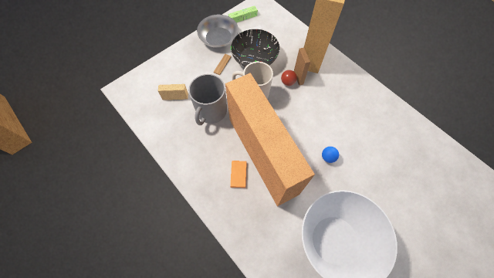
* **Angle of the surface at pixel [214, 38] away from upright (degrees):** 90
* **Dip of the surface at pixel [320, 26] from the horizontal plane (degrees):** 90
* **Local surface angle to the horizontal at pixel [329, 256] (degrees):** 1
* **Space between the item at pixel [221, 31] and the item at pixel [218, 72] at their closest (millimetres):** 19
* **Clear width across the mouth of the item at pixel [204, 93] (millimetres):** 80
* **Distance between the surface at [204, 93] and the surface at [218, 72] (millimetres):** 95
